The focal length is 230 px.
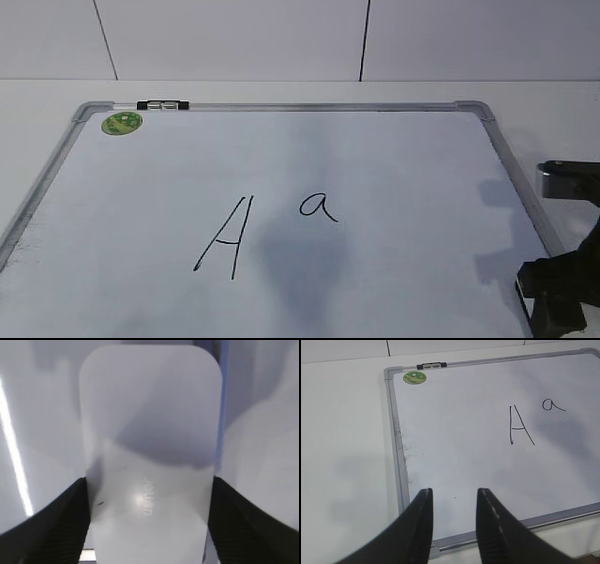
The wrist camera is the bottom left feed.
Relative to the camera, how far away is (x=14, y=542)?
2.65 inches

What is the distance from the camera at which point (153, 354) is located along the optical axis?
0.298 feet

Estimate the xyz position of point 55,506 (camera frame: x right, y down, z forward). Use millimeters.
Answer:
(-37, 24, 89)

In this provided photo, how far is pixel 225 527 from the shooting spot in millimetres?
95

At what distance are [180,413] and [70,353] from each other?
70mm

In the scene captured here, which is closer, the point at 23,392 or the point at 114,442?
the point at 114,442

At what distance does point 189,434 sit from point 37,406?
0.298 feet

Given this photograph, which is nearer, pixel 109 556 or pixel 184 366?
pixel 184 366

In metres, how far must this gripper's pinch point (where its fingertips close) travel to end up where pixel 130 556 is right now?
0.038

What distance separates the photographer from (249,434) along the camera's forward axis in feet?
0.478

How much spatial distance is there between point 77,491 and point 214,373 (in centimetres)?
7.6

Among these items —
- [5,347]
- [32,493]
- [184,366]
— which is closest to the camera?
[184,366]

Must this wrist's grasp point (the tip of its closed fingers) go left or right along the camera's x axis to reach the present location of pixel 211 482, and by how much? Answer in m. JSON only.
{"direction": "right", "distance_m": 0.030}

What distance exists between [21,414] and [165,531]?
4.15 inches

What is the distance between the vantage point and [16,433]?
14.0 cm

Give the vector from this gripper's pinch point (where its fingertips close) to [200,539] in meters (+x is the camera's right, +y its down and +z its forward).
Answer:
(0.027, 0.025, 0.000)

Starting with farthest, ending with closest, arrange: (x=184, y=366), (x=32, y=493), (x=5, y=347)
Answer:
(x=32, y=493) > (x=5, y=347) > (x=184, y=366)

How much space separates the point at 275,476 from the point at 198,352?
11.0 cm

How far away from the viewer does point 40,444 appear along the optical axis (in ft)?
0.468

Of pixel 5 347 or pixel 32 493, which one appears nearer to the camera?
pixel 5 347

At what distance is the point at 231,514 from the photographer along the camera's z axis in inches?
3.51

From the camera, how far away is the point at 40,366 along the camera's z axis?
0.125m

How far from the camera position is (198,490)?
0.361ft

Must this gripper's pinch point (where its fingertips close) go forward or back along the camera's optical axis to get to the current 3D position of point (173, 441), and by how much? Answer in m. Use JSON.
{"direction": "back", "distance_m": 0.020}

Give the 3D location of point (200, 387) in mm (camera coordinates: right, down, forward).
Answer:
(21, -23, 95)

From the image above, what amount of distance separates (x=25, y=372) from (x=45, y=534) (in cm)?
9.4

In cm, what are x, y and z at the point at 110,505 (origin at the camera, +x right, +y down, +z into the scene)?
(-2.0, 3.1, 11.3)
